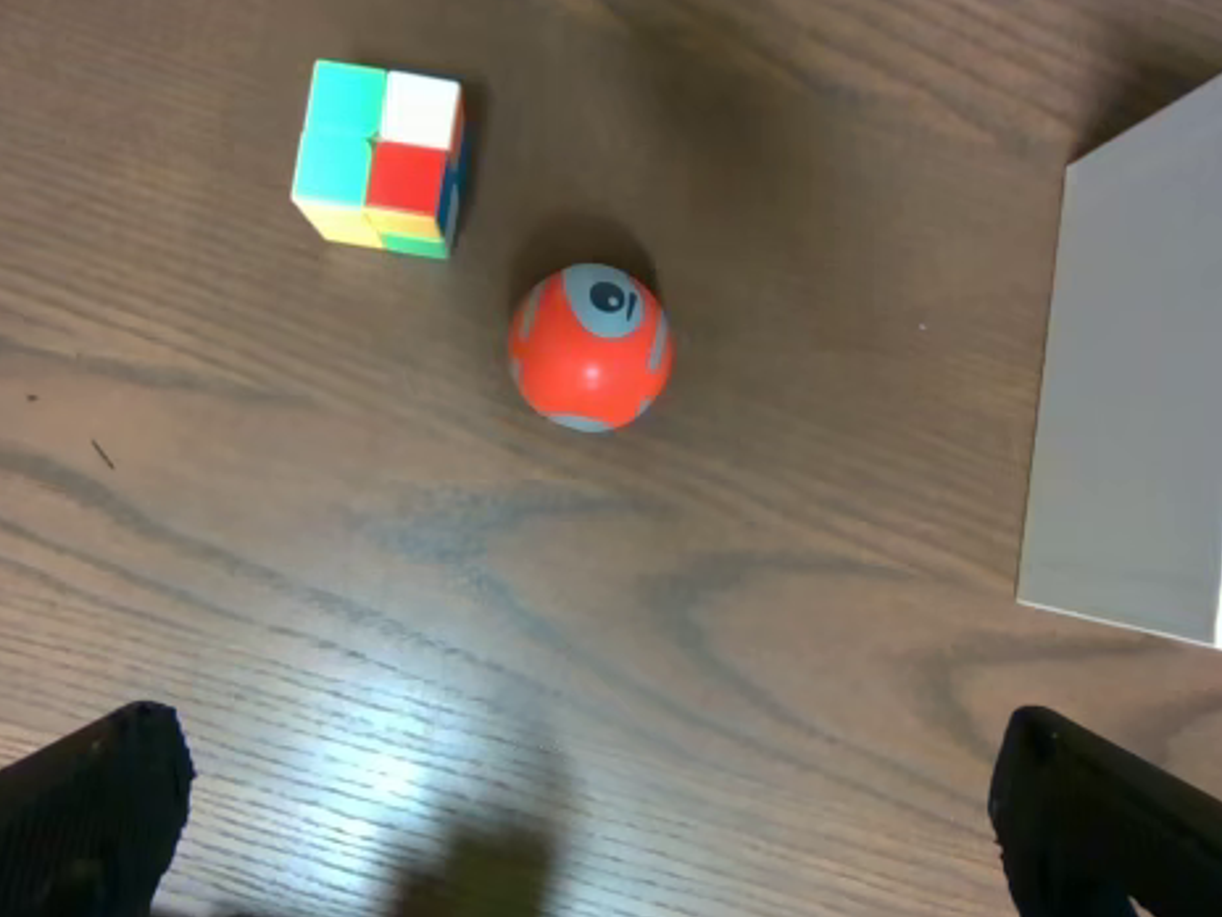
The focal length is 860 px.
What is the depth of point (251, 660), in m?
0.33
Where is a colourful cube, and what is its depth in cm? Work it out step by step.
Position in the image: (388, 148)
Opposite edges: (367, 247), (398, 73)
Span in the image = sqrt((398 - 367)**2 + (247 - 73)**2) = 177 px
Physical span ~ 6.3 cm
Distance from the camera = focal length * physical span / span in the image = 860 * 6.3 / 177 = 30.6 cm
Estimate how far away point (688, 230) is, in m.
0.34
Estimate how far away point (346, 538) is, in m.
0.33
